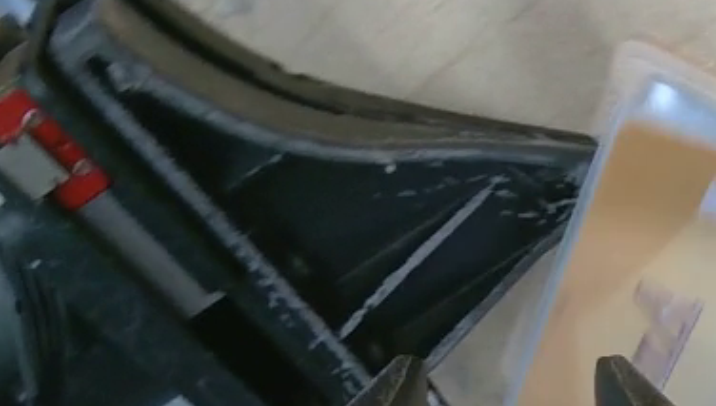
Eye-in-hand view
1. Need depth of the point at (x=497, y=138) from the camera.
A) 348mm
B) 663mm
C) 183mm
D) 96mm
C)
2. Is the point at (x=627, y=100) more distant from the camera than 96mm?
A) No
B) Yes
B)
3. closer to camera: the point at (x=496, y=311) or the point at (x=345, y=378)?
A) the point at (x=496, y=311)
B) the point at (x=345, y=378)
B)
4. How far apart are the point at (x=345, y=378) and the point at (x=497, y=138) in real space, point to point?
A) 318mm
B) 184mm
C) 107mm
D) 62mm
D)
5. Who is nearer to the camera, the point at (x=202, y=376) or the point at (x=705, y=290)?
A) the point at (x=202, y=376)
B) the point at (x=705, y=290)
A)
6. what is distance of the point at (x=581, y=389) to the camera
A) 115mm
B) 228mm
B)
